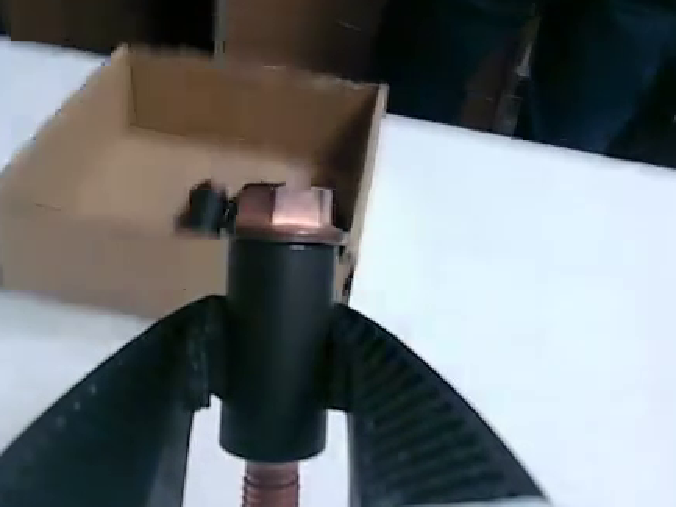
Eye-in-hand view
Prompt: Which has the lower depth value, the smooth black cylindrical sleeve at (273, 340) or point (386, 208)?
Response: The smooth black cylindrical sleeve at (273, 340).

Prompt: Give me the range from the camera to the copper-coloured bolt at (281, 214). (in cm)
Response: Roughly 11.6 cm.

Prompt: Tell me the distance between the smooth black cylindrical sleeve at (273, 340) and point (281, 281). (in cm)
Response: Roughly 1.0 cm.

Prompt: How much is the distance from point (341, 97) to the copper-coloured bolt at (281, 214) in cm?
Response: Roughly 28.2 cm.

